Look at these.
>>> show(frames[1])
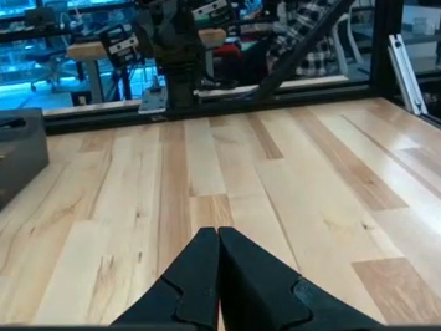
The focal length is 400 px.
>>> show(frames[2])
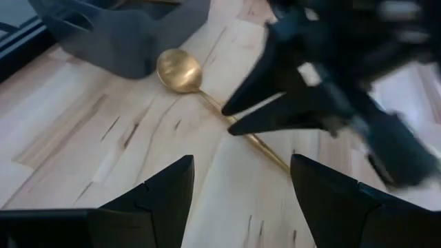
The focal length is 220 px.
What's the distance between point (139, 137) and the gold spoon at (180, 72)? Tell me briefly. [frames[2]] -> 3.1 in or so.
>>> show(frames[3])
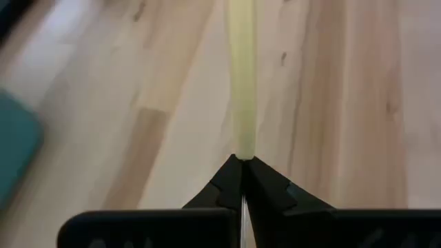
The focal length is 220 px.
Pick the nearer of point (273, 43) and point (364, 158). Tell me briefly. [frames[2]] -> Point (273, 43) is nearer the lens.
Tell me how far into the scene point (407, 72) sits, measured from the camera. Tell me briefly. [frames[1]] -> About 27.1 in from the camera.
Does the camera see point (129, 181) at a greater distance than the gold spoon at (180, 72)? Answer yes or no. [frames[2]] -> No
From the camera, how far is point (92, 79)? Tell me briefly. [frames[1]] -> 74.4 in from the camera.
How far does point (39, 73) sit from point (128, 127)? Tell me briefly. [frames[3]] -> That's roughly 4.9 in.
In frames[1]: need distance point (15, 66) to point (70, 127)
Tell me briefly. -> roughly 131.7 in
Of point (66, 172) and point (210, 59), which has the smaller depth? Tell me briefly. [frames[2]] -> It's point (66, 172).
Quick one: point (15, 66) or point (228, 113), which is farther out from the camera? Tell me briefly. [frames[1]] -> Point (15, 66) is further away.
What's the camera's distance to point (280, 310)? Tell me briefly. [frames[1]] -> It's 2.5 in away.
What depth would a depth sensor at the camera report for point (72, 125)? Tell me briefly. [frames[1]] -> That's 28.5 in.
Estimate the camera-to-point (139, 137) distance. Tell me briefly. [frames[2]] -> Roughly 8.1 in.
